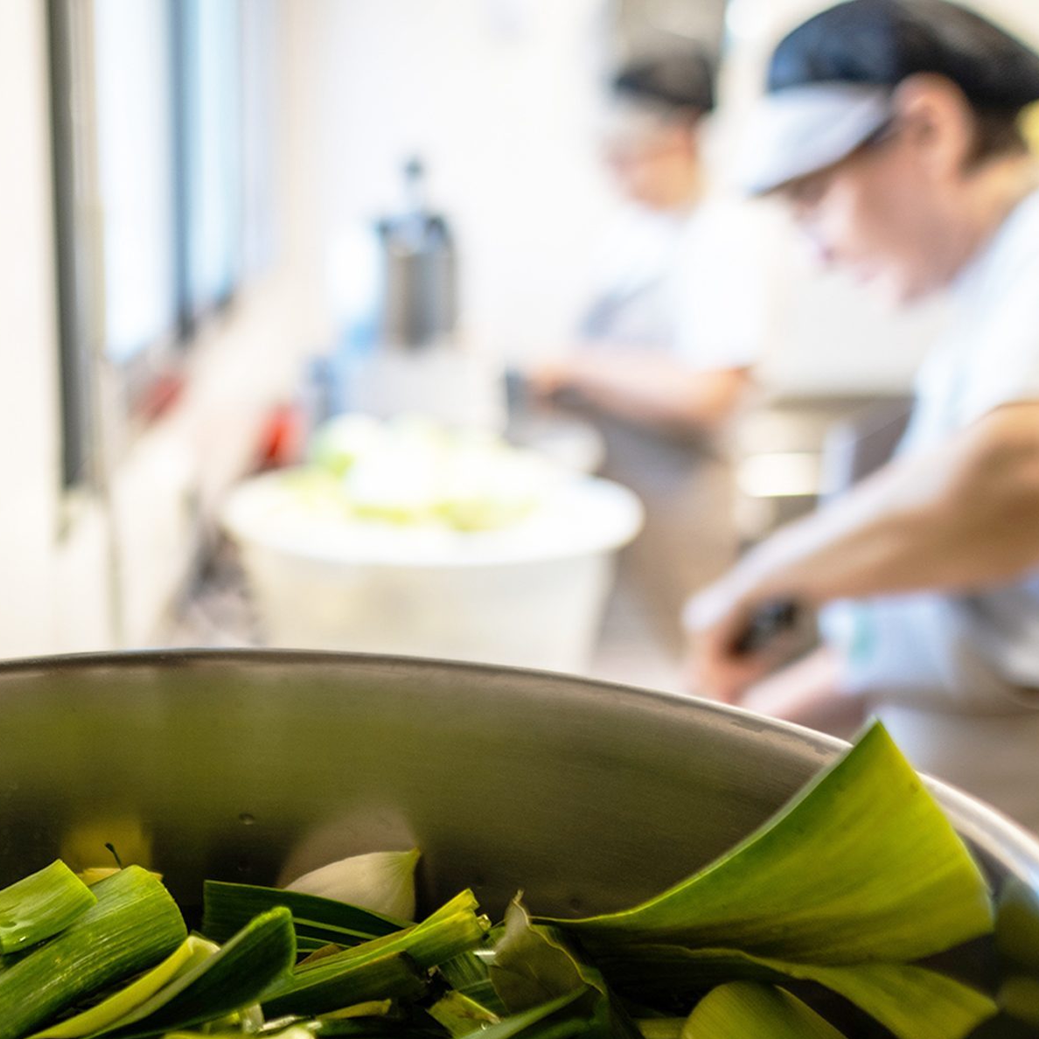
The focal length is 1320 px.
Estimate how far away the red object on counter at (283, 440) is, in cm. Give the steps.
Edges: (286, 401), (276, 469)
Actual size: about 10.5 cm
Apparent size = sqrt((286 - 276)^2 + (469 - 401)^2) = 69 px
Depth = focal length * actual size / apparent size = 1320 * 10.5 / 69 = 200.9 cm
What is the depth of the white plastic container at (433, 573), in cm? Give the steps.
Edges: (224, 523), (639, 529)
Actual size: about 36.5 cm
Apparent size = sqrt((639 - 224)^2 + (529 - 523)^2) = 415 px
Depth = focal length * actual size / apparent size = 1320 * 36.5 / 415 = 116.1 cm
